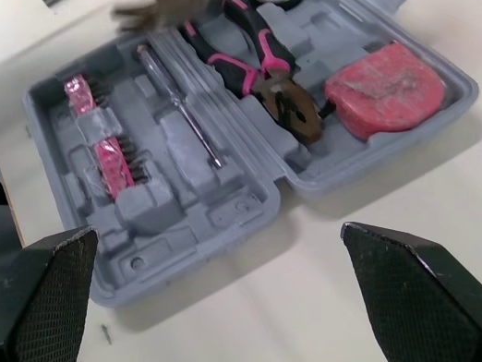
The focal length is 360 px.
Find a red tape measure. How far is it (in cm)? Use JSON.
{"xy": [387, 78], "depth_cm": 21.6}
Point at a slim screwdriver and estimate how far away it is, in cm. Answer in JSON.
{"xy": [180, 100], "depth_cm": 25.2}
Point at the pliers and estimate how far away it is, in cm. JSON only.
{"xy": [277, 64], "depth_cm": 24.1}
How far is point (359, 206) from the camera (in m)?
0.21
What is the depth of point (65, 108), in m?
0.29
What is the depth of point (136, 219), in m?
0.21
